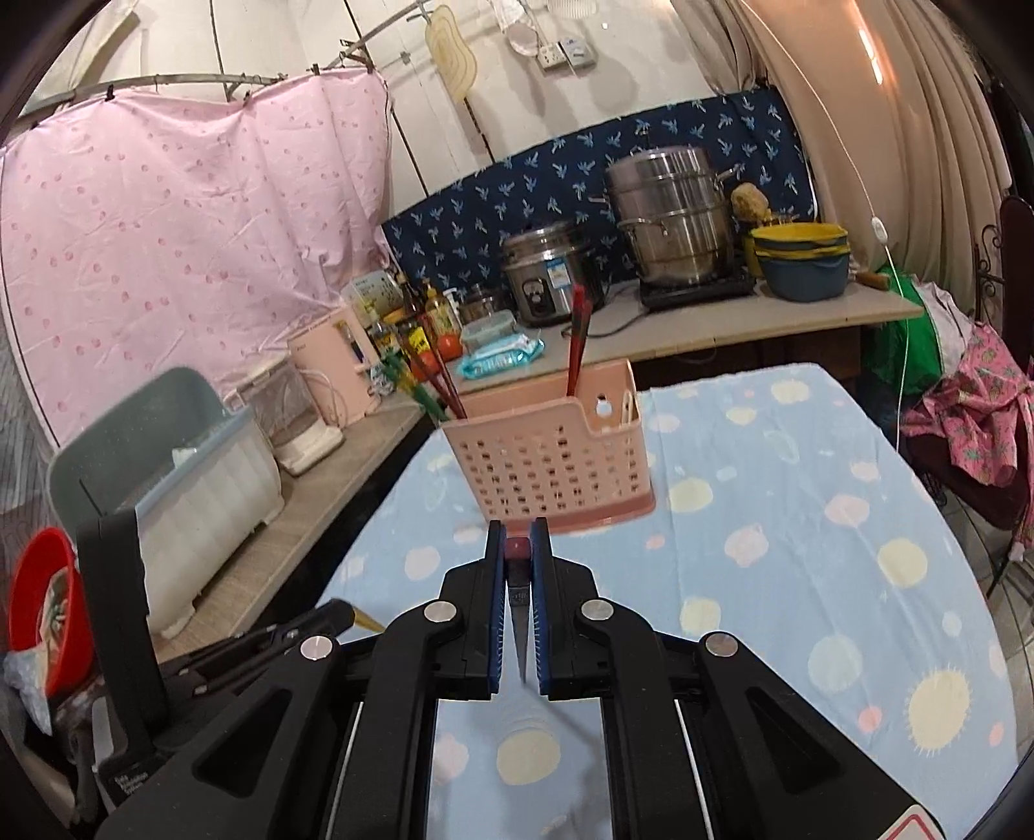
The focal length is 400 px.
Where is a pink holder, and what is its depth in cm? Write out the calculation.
Pixel: (536, 450)
Endpoints: (464, 473), (643, 435)
Size in pixels = √((643 − 464)² + (473 − 435)²) = 183 px
Real size ≈ 18.0 cm
Distance = focal length × real size ÷ size in pixels = 400 × 18.0 ÷ 183 = 39.3 cm
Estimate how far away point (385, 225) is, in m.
1.277
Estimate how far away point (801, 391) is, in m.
0.456
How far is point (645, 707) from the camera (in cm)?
4.9
